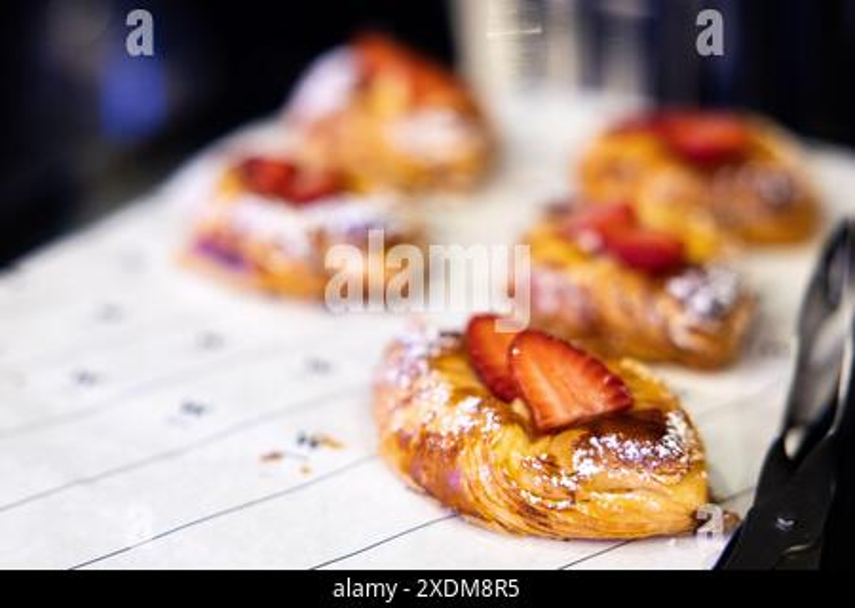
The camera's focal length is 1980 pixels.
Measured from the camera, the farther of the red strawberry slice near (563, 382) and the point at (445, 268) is the point at (445, 268).
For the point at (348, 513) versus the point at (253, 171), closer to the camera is the point at (348, 513).
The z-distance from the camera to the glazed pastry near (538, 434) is 576 mm.
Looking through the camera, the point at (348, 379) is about 656 mm away.
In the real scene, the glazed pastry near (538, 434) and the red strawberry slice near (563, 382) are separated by 17 mm, point to point.
